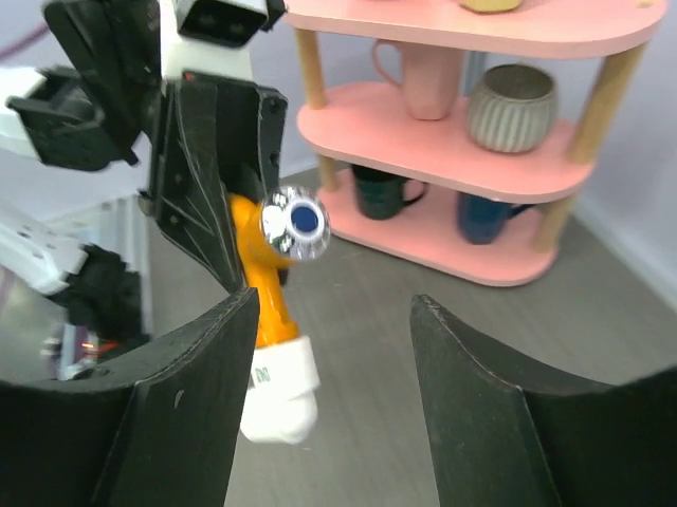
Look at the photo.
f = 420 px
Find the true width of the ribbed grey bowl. My estimate is 0.094 m.
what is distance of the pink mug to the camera Looks like 0.495 m.
